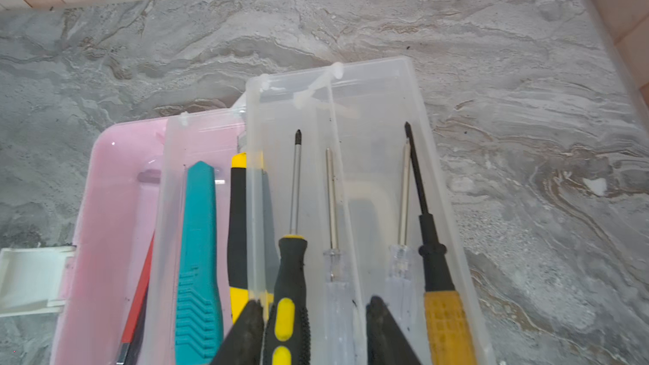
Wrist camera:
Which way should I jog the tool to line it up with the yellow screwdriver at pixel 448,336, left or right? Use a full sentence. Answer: To line up with the yellow screwdriver at pixel 448,336, the gripper must shift right.
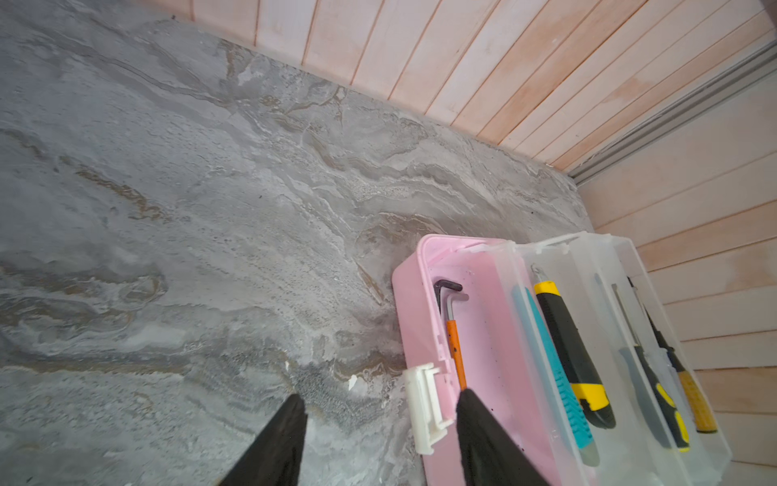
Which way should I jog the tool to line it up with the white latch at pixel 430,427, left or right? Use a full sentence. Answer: To line up with the white latch at pixel 430,427, the gripper must shift right.
